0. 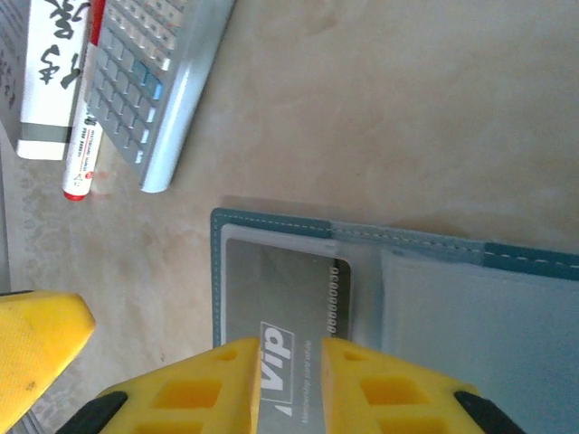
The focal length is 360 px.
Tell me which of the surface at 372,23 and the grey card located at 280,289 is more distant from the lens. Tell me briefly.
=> The grey card located at 280,289.
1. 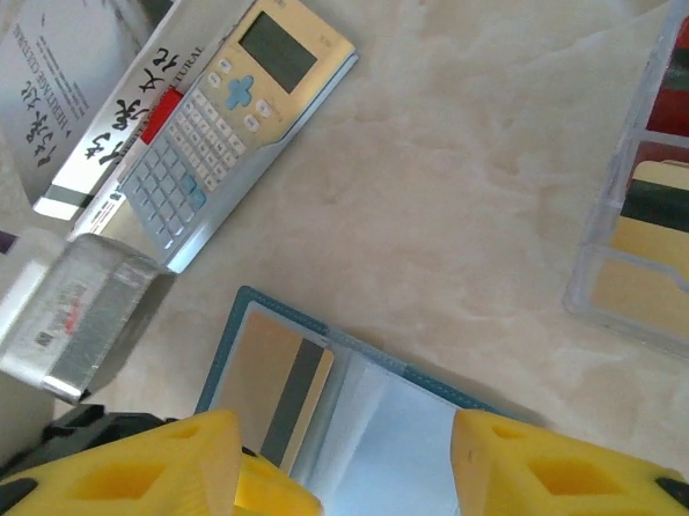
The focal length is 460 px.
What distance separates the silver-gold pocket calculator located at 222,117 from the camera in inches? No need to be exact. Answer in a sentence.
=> I'd say 10 in.
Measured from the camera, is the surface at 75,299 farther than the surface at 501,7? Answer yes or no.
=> No
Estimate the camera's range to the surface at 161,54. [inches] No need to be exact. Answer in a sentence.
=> It's roughly 11 in from the lens.
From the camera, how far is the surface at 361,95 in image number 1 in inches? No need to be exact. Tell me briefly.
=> 9 in from the camera.
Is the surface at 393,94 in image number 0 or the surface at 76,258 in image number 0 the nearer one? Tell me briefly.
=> Closer: the surface at 393,94 in image number 0
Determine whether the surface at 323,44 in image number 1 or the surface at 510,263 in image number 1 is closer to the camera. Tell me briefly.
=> the surface at 510,263 in image number 1
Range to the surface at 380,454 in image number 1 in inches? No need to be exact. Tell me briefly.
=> Somewhere near 7 in.
